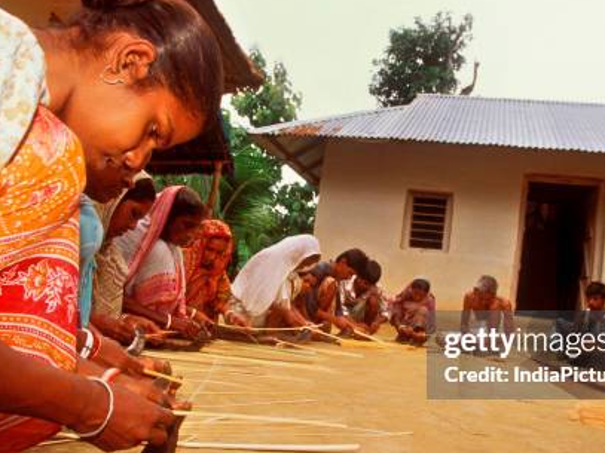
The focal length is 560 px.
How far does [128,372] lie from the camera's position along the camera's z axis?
1.67m

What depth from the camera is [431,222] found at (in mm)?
8978

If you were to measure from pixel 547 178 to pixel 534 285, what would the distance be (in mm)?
4698

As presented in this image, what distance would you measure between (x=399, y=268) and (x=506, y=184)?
7.10 ft

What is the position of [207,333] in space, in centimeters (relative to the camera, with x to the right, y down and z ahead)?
(-66, 75, 392)

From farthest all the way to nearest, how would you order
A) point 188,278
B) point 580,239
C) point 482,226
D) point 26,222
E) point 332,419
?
1. point 580,239
2. point 482,226
3. point 188,278
4. point 332,419
5. point 26,222

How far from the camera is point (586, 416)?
98.4 inches

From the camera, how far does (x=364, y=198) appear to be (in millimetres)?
8955

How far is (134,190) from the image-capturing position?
2821 mm

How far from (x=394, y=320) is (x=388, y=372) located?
10.7ft

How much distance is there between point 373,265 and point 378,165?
2713mm

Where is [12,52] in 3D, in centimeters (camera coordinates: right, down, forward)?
(-39, -23, 80)

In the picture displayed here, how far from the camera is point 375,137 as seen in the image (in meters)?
8.48

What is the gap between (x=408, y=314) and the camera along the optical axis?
6867 millimetres

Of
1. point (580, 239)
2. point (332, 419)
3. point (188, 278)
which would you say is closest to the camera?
point (332, 419)

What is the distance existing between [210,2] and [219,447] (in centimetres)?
352

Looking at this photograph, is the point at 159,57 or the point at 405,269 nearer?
the point at 159,57

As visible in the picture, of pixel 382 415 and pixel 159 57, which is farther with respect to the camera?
pixel 382 415

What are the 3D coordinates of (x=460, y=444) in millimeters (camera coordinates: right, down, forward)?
(536, 743, 1829)

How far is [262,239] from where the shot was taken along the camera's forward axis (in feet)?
46.3

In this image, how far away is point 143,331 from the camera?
3.12 metres

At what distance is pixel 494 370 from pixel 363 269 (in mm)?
2318

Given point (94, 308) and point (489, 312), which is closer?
point (94, 308)
